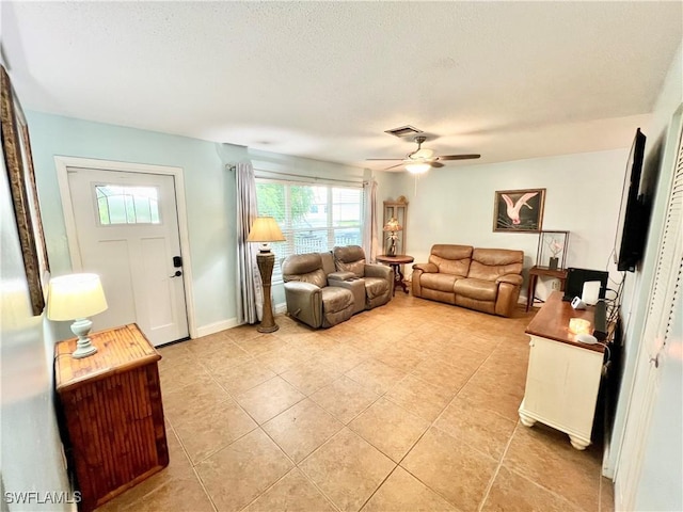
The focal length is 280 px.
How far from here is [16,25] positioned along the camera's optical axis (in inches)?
48.4

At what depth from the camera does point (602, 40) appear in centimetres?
137

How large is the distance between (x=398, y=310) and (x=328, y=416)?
248cm

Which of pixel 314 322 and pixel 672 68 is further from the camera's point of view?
pixel 314 322

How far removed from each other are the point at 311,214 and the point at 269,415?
125 inches

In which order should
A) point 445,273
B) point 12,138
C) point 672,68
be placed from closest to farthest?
point 12,138 < point 672,68 < point 445,273

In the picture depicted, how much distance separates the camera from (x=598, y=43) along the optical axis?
1394 millimetres

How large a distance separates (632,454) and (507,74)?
2084 millimetres

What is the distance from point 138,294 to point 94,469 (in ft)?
6.18

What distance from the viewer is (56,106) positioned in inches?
85.4

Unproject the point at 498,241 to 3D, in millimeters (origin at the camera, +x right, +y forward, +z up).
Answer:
(2744, 4875, 251)

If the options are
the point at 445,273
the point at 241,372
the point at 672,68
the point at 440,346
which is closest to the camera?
the point at 672,68

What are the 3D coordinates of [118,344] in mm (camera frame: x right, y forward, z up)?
(-1410, 1772, -558)

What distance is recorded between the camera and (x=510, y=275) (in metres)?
4.27

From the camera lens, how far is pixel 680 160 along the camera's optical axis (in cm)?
123

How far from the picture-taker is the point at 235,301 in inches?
149

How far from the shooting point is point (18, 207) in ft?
3.44

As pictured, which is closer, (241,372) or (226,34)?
(226,34)

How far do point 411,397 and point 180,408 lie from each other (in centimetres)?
187

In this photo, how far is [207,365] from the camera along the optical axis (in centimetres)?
283

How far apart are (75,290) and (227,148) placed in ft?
8.27

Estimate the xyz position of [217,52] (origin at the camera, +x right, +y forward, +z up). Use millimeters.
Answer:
(-659, 1482, 1078)

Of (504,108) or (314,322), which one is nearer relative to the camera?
(504,108)
